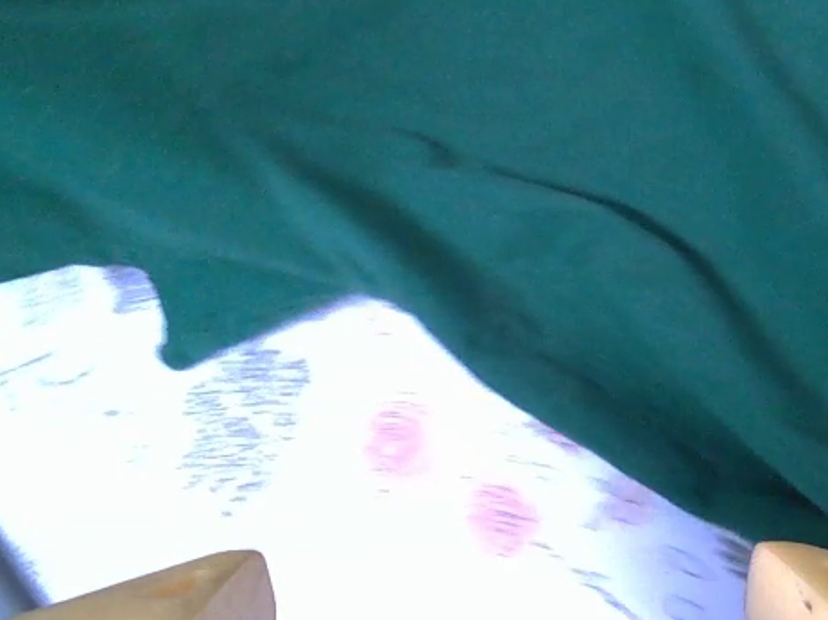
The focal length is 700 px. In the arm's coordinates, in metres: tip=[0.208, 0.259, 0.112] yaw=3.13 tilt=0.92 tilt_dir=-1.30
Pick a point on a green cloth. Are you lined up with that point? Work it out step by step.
Green cloth: pixel (705, 160)
Going straight down, the gripper lands at: (642, 603)
Error right in the image ≈ 0.032 m
Error up in the image ≈ 0.118 m
Image right, in the arm's axes = (cos(yaw), sin(yaw)) = (cos(3.13), sin(3.13)) = (-1.000, 0.012)
Image up, in the arm's axes = (-sin(yaw), cos(yaw)) = (-0.012, -1.000)
Move = error right × image right + error up × image up = 0.032 × (-1.000, 0.012) + 0.118 × (-0.012, -1.000) = (-0.033, -0.118) m
Target = tip + move = (0.208, 0.259) + (-0.033, -0.118) = (0.175, 0.141) m
Length of the move = √((-0.033)² + (-0.118)²) = 0.123 m
Lined up (within 0.02 m)? 0.123 ≥ 0.02, so no
